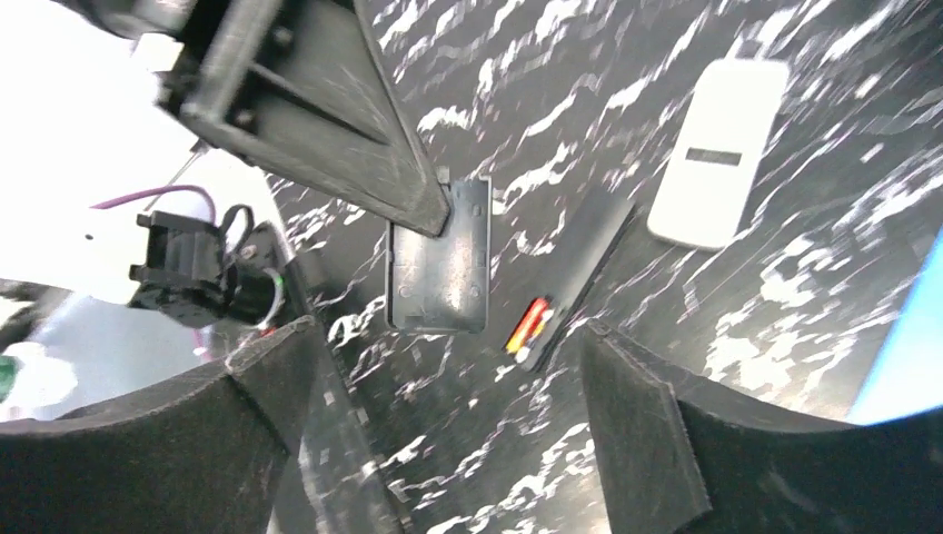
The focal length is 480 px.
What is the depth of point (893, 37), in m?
0.32
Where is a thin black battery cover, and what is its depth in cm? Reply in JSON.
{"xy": [437, 261], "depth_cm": 17.3}
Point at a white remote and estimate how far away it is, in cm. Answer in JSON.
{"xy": [717, 150], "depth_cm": 32.8}
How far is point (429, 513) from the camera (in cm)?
36.5
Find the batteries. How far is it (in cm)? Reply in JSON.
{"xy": [528, 324], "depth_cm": 36.0}
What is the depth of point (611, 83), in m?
0.40
